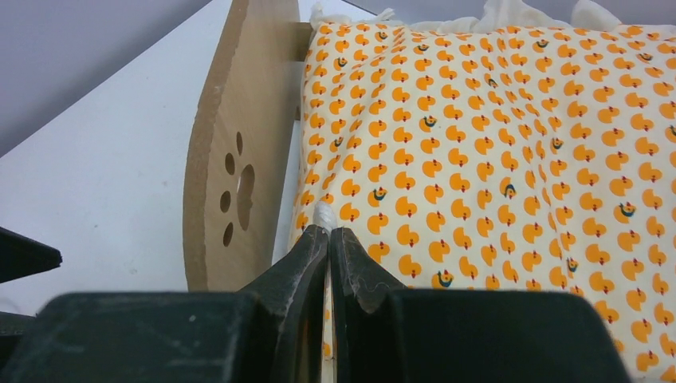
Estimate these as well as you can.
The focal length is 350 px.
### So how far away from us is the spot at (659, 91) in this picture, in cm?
29.4 cm

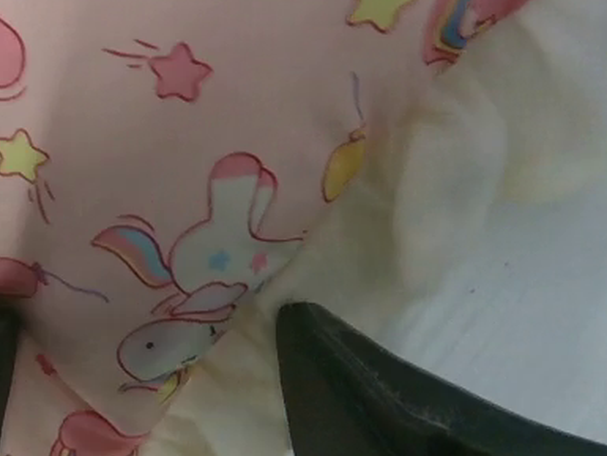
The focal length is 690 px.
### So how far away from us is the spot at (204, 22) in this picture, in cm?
10.8 cm

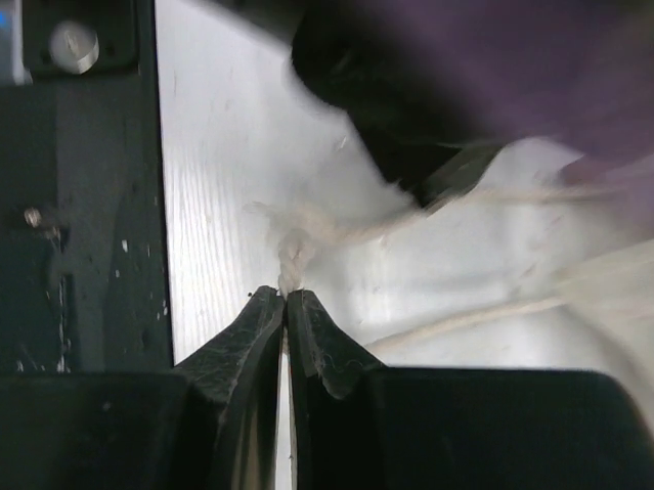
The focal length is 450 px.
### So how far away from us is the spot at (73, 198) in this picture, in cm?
25.4 cm

